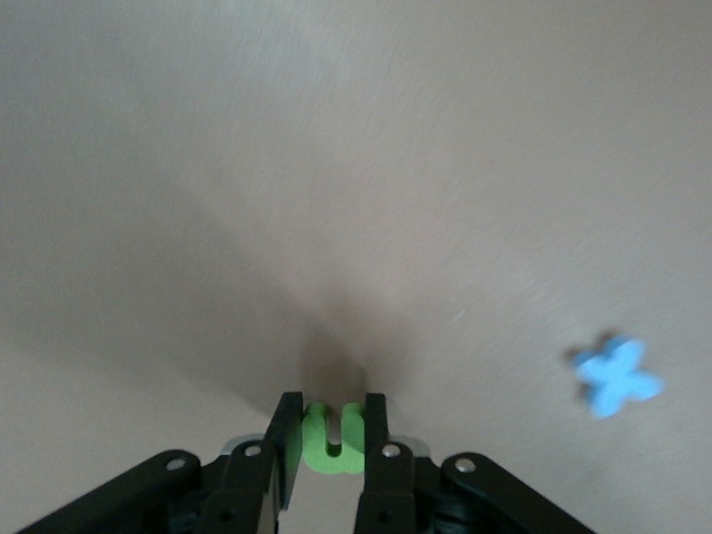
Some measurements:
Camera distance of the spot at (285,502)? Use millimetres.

The camera is 129 millimetres from the spot at (285,502).

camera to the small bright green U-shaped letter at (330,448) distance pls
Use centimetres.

Depth: 15.2 centimetres.

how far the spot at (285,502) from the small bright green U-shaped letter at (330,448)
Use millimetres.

They're about 28 millimetres apart.

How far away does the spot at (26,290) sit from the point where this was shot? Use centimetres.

Looks like 15.9 centimetres.

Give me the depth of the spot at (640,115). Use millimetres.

Close to 148 millimetres.

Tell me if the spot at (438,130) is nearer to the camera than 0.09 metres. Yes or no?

No

